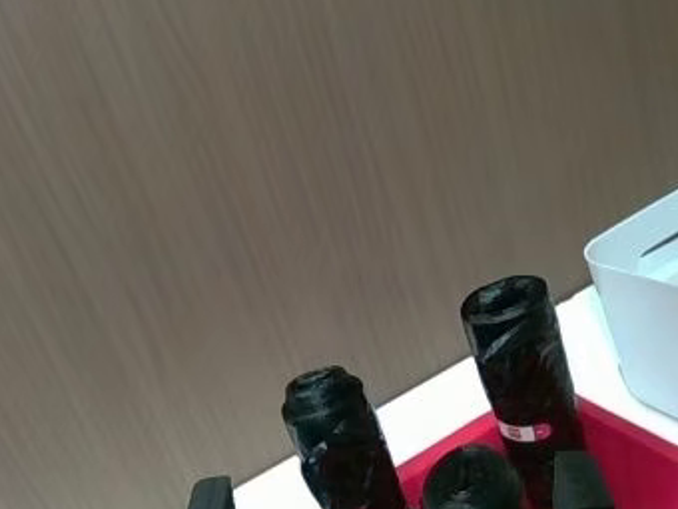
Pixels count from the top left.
Query: Tell me the distance between the camera and the surface at (238, 378). Answer in a sentence.
Result: The z-distance from the camera to the surface at (238, 378) is 0.596 m.
Query: Which of the surface at (266, 98) and the surface at (559, 360) is the camera farther from? Answer in a sentence.
Result: Measured from the camera, the farther of the surface at (266, 98) and the surface at (559, 360) is the surface at (266, 98).
Query: how much farther is the surface at (345, 208) compared to the surface at (108, 152)
Answer in a sentence.
Result: Subtracting the depth of the surface at (108, 152) from that of the surface at (345, 208) gives 0.083 m.
Query: Kindly provide the distance between the surface at (345, 208) and the surface at (611, 56). Answer in a sentence.
Result: A straight line from the surface at (345, 208) to the surface at (611, 56) would be 0.286 m long.
Query: Please estimate how far the surface at (559, 360) lies from the surface at (112, 110). Answer in a sentence.
Result: The direct distance between the surface at (559, 360) and the surface at (112, 110) works out to 0.323 m.
Query: Could you estimate how far the surface at (112, 110) is from the camera? Answer in a sentence.
Result: Seen from the camera, the surface at (112, 110) lies at a depth of 0.518 m.
Query: Guess how far the surface at (611, 56) is from the lens. Answer in a sentence.
Result: As far as I can tell, the surface at (611, 56) is 0.686 m from the camera.
